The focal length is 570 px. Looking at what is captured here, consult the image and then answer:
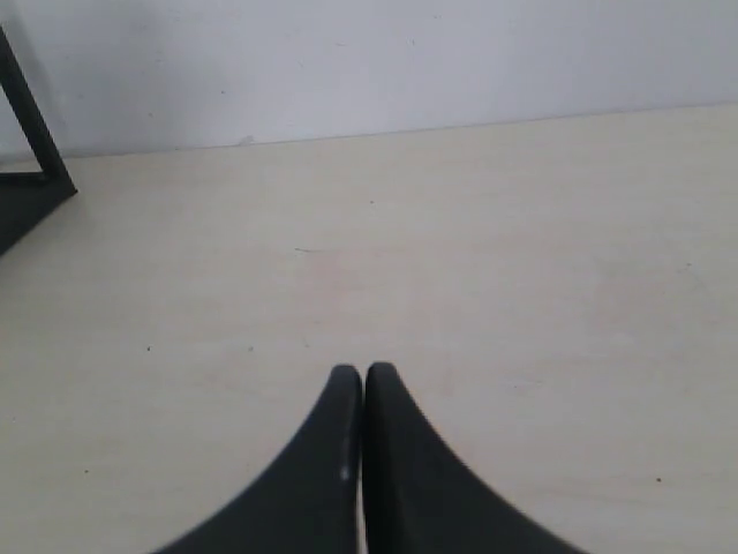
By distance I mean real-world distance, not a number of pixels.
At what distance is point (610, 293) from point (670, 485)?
147 millimetres

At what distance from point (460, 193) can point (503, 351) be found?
0.210m

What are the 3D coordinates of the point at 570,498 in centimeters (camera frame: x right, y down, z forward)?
(9.9, 12.0, 27.9)

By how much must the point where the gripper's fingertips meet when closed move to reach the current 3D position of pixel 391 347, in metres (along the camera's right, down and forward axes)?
(0.017, 0.032, 0.260)

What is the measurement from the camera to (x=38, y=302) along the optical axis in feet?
1.571

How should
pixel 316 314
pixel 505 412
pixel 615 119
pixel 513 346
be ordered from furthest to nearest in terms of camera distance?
1. pixel 615 119
2. pixel 316 314
3. pixel 513 346
4. pixel 505 412

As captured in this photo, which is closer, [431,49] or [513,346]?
[513,346]

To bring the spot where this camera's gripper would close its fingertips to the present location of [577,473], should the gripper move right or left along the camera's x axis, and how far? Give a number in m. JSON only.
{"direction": "right", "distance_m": 0.106}

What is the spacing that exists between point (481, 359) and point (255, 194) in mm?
326

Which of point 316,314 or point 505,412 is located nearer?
point 505,412

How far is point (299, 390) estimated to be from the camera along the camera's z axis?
0.361 metres

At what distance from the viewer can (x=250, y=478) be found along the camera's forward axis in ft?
1.026

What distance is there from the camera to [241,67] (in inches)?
25.14

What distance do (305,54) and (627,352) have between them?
0.449 metres

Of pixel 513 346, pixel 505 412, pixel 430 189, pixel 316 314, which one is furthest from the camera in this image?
pixel 430 189

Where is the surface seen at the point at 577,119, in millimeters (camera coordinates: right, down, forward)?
(234, -148, 637)

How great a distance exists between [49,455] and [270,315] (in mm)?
162

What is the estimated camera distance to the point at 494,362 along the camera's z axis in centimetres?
35.8

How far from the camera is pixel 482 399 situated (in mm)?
335

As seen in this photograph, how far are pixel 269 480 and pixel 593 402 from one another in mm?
292

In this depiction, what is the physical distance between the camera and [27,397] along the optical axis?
0.387m

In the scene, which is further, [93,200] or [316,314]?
[93,200]

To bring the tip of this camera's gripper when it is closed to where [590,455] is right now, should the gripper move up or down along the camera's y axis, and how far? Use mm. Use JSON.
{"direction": "down", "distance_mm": 73}

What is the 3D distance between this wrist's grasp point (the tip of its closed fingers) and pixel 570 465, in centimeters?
21.7

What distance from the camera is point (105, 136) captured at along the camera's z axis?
2.339 ft

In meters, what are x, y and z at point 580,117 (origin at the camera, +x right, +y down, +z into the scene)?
(0.238, -0.151, 0.639)

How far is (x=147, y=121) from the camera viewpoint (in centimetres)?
69.4
